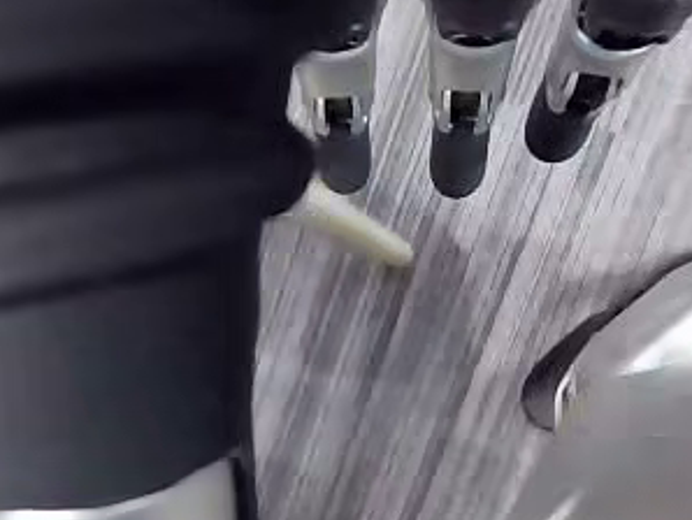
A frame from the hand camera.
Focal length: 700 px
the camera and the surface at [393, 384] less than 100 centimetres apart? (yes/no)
yes
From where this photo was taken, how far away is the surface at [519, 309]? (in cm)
Maybe 57.0 centimetres.
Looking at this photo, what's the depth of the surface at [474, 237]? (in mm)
Estimated at 589 millimetres.
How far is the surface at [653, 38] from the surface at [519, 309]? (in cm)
About 45.4 centimetres, straight-line.
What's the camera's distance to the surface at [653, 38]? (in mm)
I'd estimate 131 millimetres.
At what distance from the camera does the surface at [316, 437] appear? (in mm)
About 609 millimetres.
